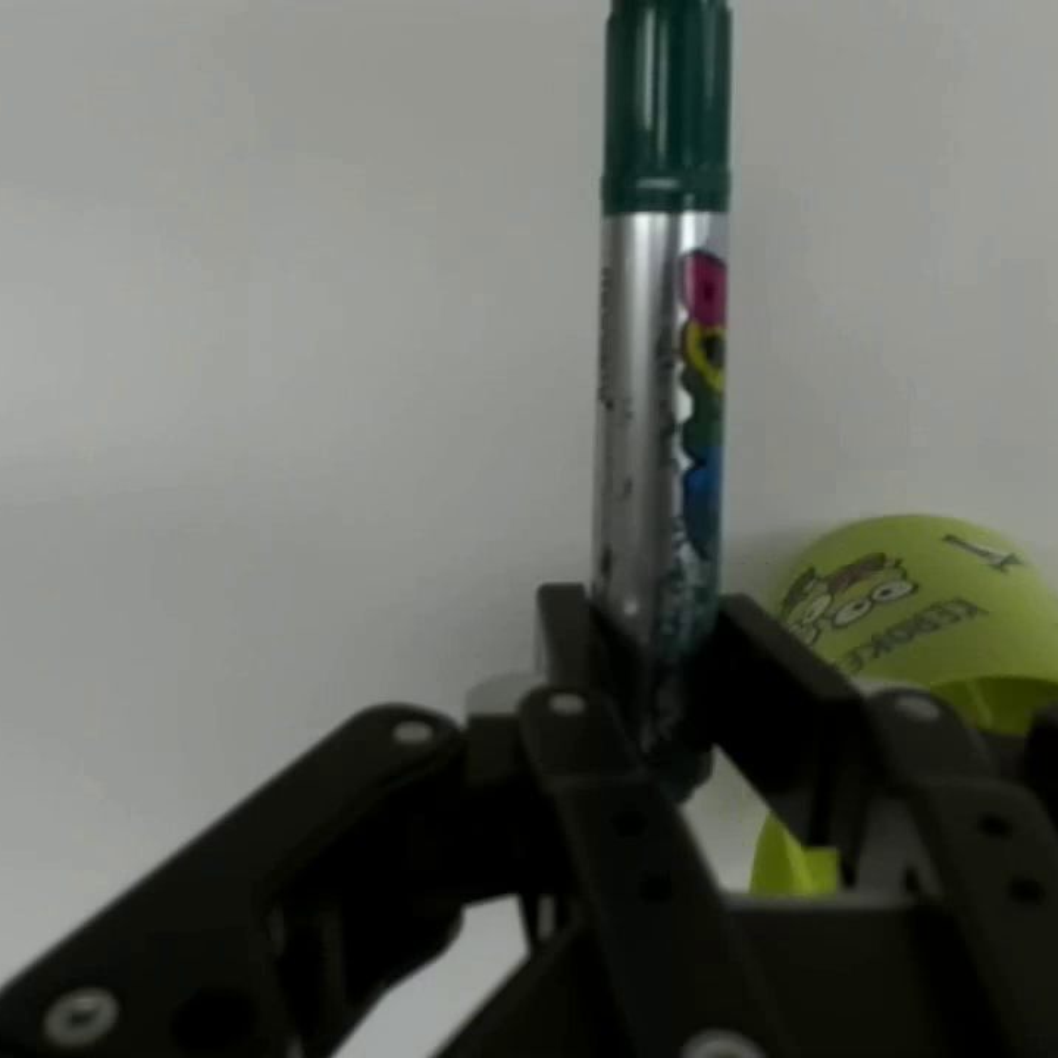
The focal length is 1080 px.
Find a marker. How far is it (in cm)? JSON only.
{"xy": [653, 276], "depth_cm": 14.6}
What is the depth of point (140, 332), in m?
0.335
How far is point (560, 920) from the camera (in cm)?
10.7
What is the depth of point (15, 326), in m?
0.342
